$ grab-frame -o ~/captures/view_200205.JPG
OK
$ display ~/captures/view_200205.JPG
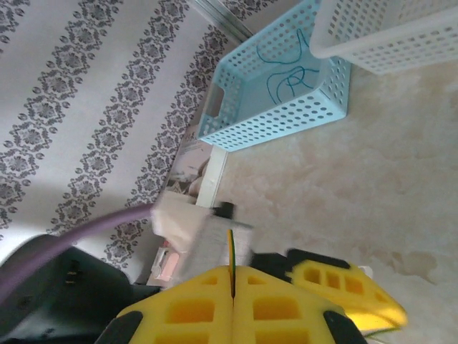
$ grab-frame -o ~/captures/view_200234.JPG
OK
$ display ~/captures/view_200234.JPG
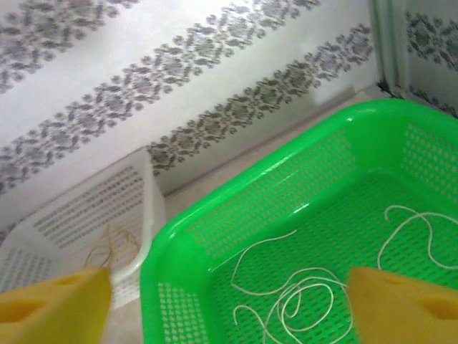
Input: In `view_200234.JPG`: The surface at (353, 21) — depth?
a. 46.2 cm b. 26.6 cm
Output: a
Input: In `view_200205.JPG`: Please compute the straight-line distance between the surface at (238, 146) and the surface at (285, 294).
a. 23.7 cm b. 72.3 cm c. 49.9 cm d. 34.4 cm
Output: c
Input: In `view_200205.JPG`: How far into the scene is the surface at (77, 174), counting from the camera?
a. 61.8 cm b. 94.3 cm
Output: a
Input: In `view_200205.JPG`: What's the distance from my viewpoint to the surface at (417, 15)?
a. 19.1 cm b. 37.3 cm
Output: b
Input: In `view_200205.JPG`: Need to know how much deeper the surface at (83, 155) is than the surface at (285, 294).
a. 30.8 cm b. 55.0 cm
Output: b
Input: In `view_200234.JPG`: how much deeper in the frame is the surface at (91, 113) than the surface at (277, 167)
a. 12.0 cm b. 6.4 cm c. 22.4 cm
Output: a
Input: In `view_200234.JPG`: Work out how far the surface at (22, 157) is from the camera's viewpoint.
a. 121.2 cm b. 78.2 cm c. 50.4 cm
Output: c
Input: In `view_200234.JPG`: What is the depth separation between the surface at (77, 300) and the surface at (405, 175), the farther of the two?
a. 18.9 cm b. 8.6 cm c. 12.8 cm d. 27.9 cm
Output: d
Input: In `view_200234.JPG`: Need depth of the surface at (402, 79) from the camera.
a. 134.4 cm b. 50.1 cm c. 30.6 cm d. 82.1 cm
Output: b
